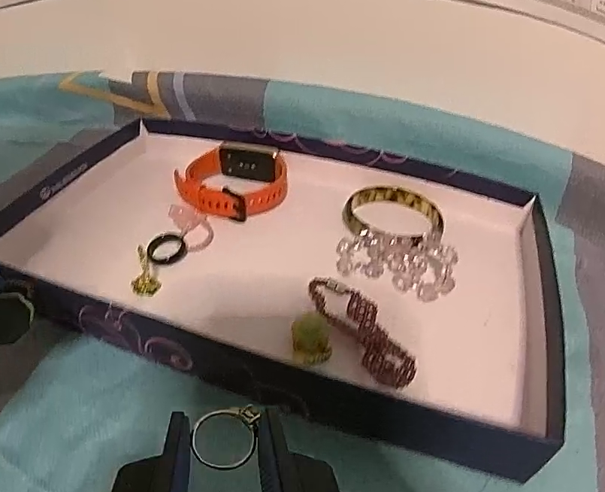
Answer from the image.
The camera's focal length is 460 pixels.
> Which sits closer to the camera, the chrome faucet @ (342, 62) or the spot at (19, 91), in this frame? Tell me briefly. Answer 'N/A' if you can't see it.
N/A
